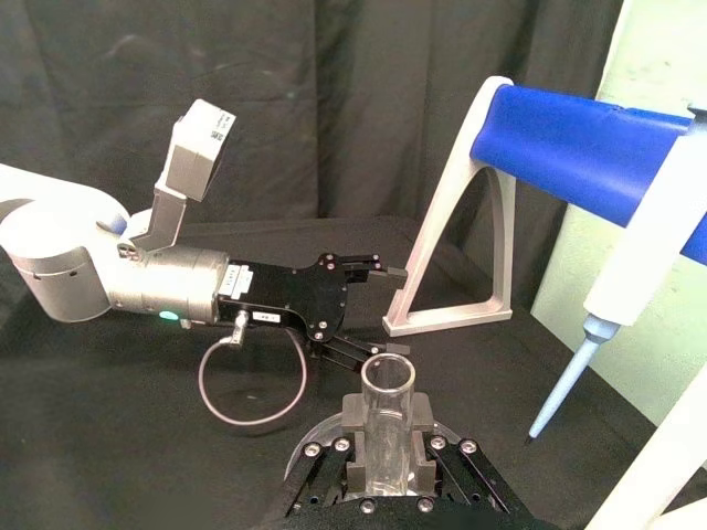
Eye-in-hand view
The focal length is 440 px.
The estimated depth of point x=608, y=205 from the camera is twenty-eight centimetres.
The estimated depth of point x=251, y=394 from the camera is forty centimetres.
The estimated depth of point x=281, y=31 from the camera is sixty-three centimetres.
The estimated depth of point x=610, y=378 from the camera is eighty-one centimetres.
